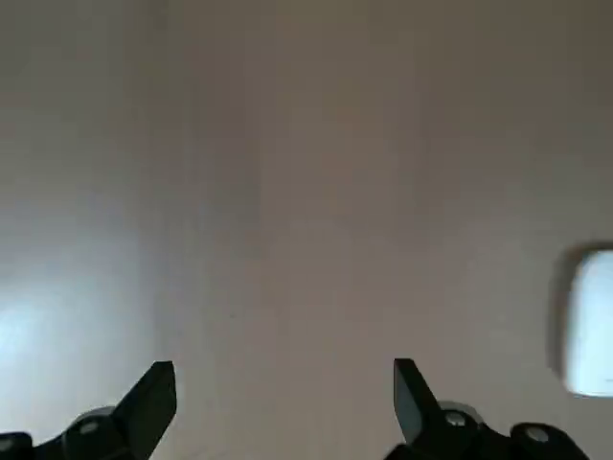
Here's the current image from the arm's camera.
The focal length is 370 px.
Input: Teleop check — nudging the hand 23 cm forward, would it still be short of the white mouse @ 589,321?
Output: no
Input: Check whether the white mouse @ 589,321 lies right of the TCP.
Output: yes
